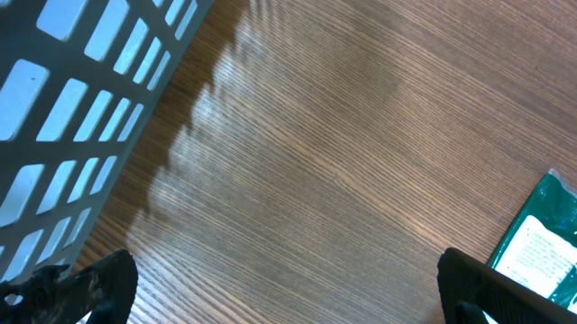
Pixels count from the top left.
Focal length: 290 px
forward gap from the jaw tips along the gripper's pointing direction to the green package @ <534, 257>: 10.7 cm
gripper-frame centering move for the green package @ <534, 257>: 20.0 cm right, 10.1 cm down
